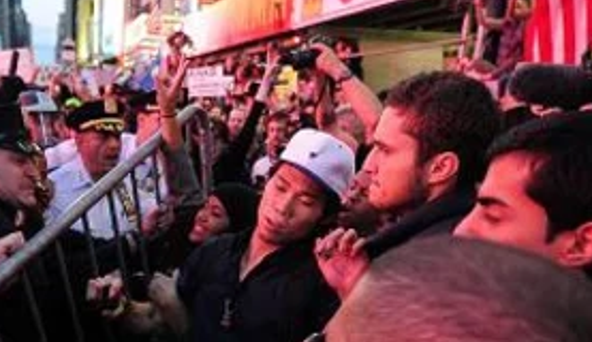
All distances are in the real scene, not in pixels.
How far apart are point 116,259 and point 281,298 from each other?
3.57 ft

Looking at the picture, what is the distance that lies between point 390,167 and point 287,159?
0.46 metres

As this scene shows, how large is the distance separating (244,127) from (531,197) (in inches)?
170

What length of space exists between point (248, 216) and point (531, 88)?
161 centimetres

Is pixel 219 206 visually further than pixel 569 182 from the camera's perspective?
Yes

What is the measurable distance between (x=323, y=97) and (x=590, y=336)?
5.00m

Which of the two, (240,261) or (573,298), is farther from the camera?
(240,261)

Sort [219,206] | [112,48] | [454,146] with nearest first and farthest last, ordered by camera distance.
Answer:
1. [454,146]
2. [219,206]
3. [112,48]

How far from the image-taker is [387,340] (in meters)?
1.05

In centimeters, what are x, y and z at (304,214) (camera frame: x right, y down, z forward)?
(2, 19, 277)

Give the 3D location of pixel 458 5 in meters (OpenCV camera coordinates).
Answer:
(1.95, -2.08, 9.45)

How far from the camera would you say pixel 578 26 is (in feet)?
19.9

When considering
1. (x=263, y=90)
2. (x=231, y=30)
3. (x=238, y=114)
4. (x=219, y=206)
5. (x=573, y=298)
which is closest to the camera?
(x=573, y=298)

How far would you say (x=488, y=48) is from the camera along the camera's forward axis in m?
8.45

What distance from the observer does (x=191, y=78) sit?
547cm

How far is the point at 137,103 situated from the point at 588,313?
27.2 feet

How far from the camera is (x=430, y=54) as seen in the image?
16062mm

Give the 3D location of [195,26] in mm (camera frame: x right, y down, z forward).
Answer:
(-4016, -5533, 25407)

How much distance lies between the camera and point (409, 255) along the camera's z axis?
1.12 m

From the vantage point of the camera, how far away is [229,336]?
2.68 meters

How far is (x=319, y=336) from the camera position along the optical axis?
1.97 metres

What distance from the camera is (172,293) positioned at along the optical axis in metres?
3.11

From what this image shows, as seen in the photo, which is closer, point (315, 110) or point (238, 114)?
point (315, 110)
